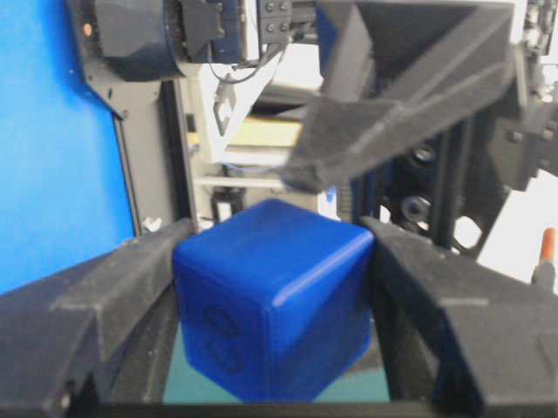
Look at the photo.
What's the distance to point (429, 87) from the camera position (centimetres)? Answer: approx. 14.2 cm
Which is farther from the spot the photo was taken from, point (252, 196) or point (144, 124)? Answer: point (252, 196)
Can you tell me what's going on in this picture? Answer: A dark gripper holds a blue rounded block up close to the camera, with blurry grey and black machine parts and a bright blue area behind it.
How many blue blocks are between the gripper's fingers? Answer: There is one blue block between the fingers.
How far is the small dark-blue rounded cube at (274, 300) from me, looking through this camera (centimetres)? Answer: approx. 11.5 cm
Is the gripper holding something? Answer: Yes, an object is held between the gripper's fingers.
